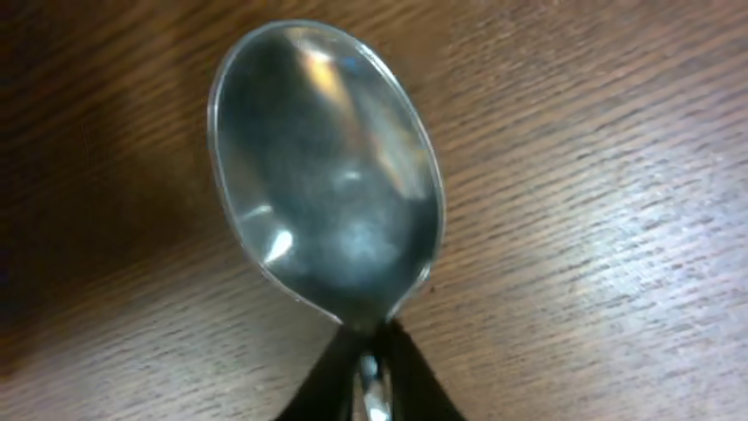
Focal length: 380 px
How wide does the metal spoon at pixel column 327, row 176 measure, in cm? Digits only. 4.9
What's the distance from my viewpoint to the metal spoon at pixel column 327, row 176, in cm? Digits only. 8.4
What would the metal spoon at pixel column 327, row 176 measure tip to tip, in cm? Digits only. 7.0
